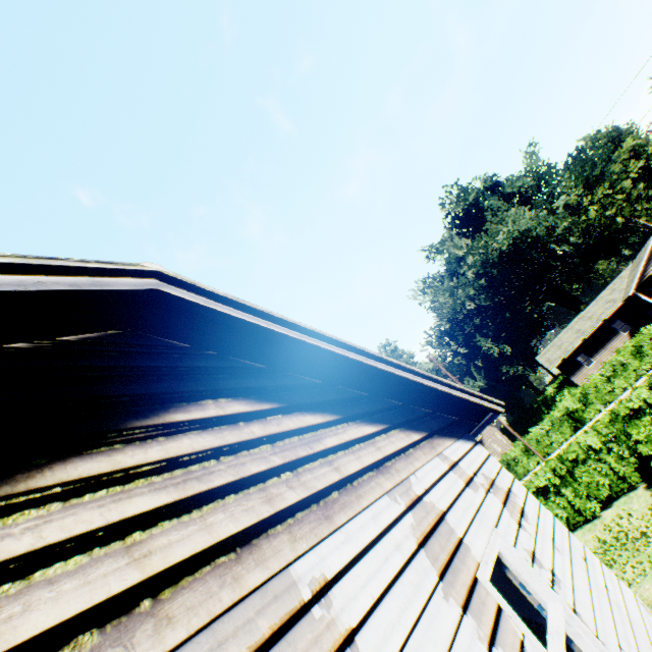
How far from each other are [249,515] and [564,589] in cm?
377

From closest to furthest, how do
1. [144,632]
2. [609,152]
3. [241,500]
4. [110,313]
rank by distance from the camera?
[144,632] → [241,500] → [110,313] → [609,152]

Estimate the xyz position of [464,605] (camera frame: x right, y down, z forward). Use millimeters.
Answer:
(1051, 2129, 2482)

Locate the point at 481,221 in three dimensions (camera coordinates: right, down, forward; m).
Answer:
(30.46, -20.47, 63.91)

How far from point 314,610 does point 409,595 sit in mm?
837

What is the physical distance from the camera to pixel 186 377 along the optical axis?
107 inches

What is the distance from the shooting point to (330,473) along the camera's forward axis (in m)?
2.80

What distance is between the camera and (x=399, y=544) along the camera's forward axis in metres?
2.61

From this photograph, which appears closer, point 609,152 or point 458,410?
point 458,410

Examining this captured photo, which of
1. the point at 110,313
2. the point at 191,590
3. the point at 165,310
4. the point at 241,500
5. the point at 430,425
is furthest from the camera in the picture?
the point at 430,425

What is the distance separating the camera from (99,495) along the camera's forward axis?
1.65 meters

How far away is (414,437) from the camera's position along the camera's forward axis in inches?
171

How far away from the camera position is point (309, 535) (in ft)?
7.15

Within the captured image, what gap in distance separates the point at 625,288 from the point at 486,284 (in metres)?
20.0

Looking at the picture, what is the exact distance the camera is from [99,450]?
5.98ft

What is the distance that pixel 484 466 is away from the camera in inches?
197

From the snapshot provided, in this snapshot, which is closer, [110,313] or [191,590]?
[191,590]

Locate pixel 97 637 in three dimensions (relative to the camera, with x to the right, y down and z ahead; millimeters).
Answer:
(-882, 1200, 1257)

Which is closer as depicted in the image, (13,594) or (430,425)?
(13,594)

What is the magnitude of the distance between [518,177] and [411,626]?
243 ft

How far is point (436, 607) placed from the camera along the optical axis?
2.32m

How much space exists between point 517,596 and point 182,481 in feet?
19.2

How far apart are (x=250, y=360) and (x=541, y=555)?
160 inches
